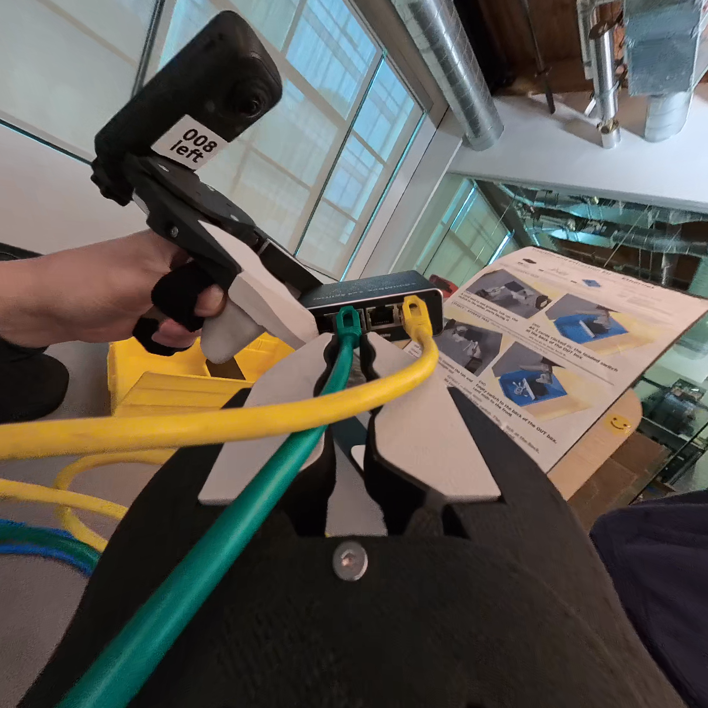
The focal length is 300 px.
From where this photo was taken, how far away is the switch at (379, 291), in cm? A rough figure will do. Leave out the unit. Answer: 17
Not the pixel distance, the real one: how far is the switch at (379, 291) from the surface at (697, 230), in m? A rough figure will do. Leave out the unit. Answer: 4.62
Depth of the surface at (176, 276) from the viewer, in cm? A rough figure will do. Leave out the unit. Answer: 15
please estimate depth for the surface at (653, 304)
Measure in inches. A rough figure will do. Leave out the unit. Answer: 17
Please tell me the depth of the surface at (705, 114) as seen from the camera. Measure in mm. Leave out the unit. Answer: 1978
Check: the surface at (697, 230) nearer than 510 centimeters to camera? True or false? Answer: True
